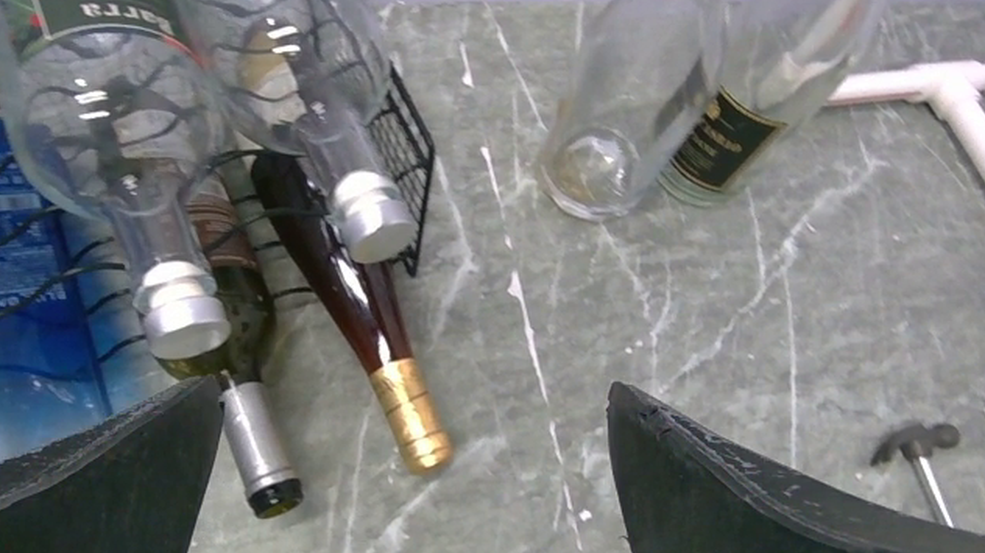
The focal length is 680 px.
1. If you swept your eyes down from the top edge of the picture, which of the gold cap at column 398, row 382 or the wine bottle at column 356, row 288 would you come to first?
the wine bottle
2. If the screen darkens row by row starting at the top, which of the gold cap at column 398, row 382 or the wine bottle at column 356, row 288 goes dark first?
the wine bottle
